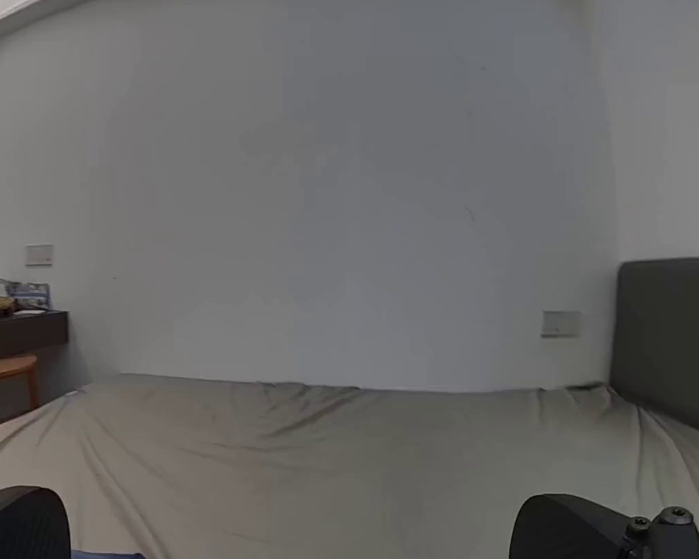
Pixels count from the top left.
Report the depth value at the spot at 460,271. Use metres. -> 1.38
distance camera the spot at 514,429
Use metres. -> 0.99
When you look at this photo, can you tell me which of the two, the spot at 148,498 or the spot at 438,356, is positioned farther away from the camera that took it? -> spot at 438,356
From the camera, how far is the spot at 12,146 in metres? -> 1.35
